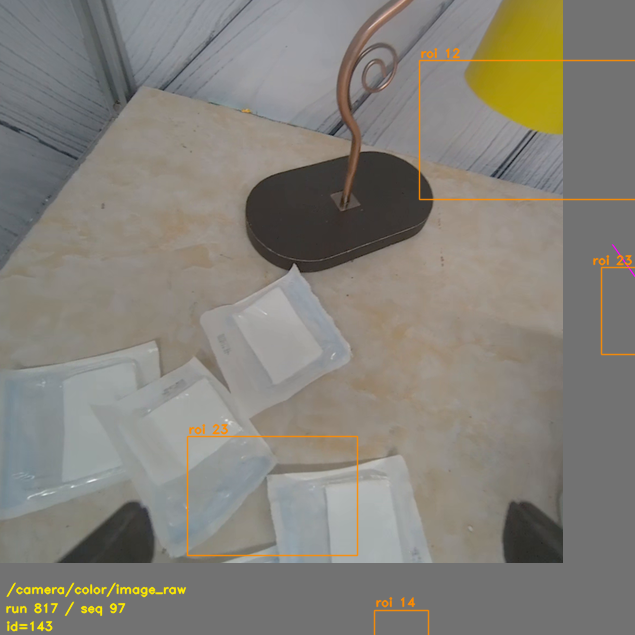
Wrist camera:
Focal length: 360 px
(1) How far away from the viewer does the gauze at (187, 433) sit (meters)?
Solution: ~0.266 m
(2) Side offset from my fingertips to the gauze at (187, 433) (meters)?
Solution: left 0.095 m
